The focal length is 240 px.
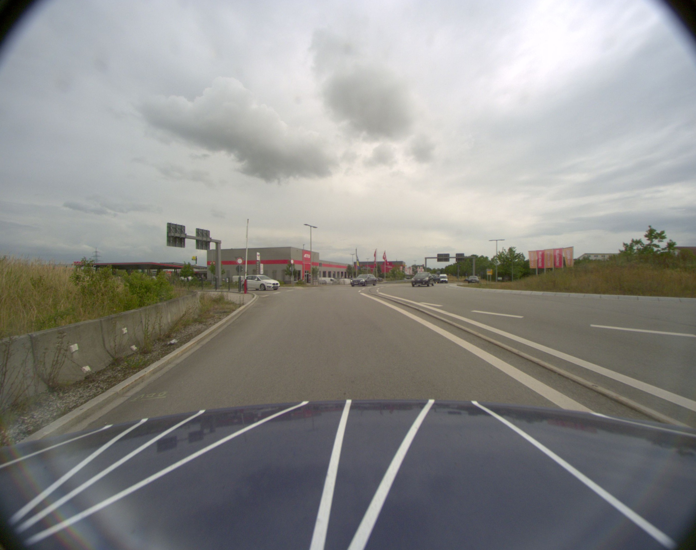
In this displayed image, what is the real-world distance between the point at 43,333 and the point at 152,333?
160cm

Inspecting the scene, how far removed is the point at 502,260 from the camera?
238 feet

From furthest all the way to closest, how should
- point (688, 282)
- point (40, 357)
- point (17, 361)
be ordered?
point (688, 282) > point (40, 357) > point (17, 361)

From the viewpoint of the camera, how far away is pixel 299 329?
7030 millimetres

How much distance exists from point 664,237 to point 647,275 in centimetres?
3900

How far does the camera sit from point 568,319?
300 inches

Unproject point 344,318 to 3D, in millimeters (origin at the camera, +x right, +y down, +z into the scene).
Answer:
(-177, 1429, 8634)

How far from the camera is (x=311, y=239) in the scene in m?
32.4

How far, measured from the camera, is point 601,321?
725cm

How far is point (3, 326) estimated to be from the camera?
4661 millimetres

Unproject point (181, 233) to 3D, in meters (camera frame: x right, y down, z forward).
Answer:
(-21.98, -5.75, 31.90)

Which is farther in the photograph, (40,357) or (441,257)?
(441,257)

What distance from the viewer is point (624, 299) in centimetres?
1090

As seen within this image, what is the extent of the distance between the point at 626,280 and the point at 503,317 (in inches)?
487

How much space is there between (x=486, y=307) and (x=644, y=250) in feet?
166

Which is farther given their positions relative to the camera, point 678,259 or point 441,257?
point 441,257

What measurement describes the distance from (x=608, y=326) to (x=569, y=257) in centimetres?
5604

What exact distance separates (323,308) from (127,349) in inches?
275

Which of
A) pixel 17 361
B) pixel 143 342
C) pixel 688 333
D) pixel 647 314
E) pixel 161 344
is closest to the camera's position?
pixel 17 361

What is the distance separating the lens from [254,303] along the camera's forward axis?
13151mm

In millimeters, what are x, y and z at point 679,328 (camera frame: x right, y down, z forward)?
(8528, 1318, 6320)

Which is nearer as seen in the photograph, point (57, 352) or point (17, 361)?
point (17, 361)

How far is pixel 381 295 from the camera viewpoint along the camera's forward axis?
16.9m
